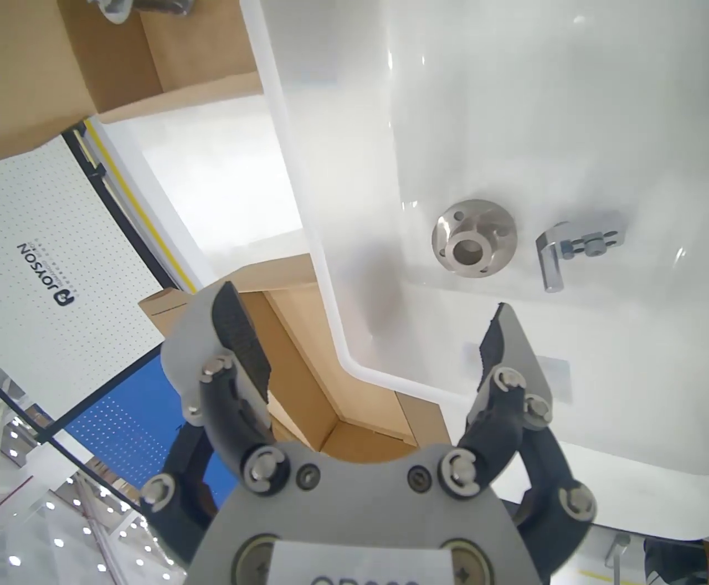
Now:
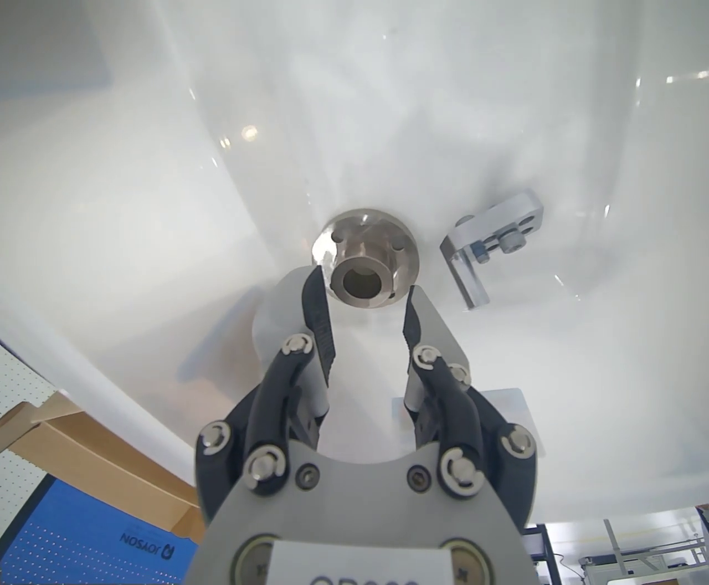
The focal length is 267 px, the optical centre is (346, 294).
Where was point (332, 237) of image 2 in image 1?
[455, 215]
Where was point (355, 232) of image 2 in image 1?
[473, 215]
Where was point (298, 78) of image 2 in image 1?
[467, 103]
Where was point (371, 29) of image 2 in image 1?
[528, 80]
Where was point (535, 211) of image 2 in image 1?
[619, 228]
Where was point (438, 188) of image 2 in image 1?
[547, 195]
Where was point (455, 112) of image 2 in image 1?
[573, 144]
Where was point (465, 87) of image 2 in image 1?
[585, 128]
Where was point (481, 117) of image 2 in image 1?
[592, 151]
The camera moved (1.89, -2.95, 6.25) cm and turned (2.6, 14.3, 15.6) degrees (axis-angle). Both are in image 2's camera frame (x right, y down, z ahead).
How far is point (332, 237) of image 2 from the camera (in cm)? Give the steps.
Same point in image 1: (455, 215)
Lens distortion: small
Corrected for the turn = (455, 215) rotated by (-2.6, -14.3, -15.6) degrees = (362, 216)
Shift in x = 362 - 332 = 30 px
Pixels from centre = 362 - 346 = 16 px
Depth = (focal length * move right - pixels from centre * move ahead) / shift = (267 * 1.89 - 16 * 6.25) / 30 = (504.63 - 100) / 30 = 404.63 / 30 = 13.5 cm
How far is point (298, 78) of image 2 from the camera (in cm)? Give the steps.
Same point in image 1: (467, 103)
Lens distortion: too large to triangulate
Depth ≈ 9.7 cm
